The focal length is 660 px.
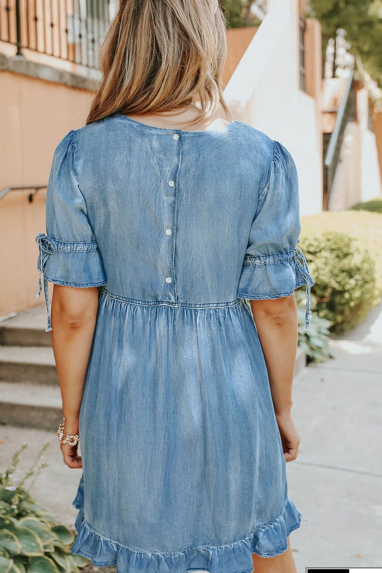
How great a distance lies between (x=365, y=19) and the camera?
45.8 ft

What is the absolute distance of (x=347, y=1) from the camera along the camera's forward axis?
45.2 feet

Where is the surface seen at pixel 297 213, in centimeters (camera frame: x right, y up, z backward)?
(28, 19, -173)

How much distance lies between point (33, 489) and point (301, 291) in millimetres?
3465

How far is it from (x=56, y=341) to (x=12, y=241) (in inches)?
158

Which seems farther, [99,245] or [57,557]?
[57,557]

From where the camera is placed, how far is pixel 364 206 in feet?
40.7

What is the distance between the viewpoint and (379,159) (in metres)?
19.6

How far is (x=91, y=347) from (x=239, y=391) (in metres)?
0.40

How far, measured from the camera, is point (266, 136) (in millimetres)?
1723

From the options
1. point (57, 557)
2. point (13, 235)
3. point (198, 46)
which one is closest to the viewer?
point (198, 46)

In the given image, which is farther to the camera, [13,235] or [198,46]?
[13,235]

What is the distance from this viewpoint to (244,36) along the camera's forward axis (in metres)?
8.96

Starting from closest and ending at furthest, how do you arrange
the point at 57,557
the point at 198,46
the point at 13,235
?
the point at 198,46 → the point at 57,557 → the point at 13,235

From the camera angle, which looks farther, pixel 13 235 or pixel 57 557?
pixel 13 235

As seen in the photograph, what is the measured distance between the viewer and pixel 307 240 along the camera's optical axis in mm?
6487

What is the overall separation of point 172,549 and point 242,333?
563mm

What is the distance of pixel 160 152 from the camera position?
161 centimetres

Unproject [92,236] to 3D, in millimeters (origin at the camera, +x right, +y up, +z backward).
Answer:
(-248, 126, -1668)

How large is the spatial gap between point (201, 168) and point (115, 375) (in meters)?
0.56

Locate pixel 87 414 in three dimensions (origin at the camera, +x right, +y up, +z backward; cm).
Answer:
(-27, -33, -173)

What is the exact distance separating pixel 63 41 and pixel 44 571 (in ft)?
22.1

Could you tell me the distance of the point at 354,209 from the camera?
1200 cm
